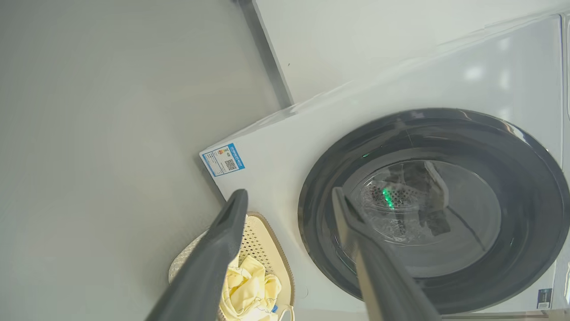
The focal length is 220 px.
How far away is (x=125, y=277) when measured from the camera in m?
0.371

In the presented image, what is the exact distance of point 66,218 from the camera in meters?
0.321

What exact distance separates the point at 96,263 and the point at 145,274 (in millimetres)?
86

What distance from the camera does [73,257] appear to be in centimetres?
31.8

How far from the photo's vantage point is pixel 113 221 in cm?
37.2

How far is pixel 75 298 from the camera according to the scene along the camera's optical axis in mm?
306

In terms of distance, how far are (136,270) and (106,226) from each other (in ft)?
0.319

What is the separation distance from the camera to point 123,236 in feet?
1.252

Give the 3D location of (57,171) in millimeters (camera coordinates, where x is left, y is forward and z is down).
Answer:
(348, 322, 24)

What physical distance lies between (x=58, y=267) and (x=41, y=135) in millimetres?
196

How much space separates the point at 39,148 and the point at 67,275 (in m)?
0.192

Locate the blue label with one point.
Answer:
[223,158]

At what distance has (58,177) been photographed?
0.322 meters

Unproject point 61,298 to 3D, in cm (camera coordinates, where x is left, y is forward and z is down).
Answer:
(31.8, 29.2, 20.3)

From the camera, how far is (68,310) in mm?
295
